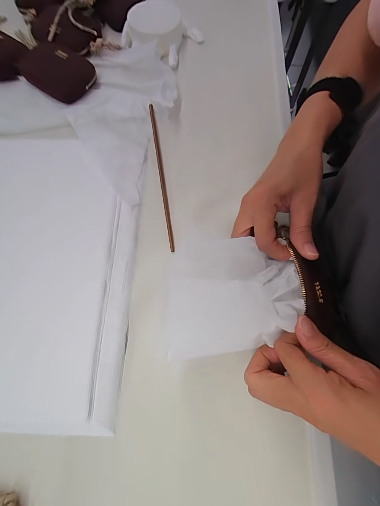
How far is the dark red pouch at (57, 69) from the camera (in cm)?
37.4
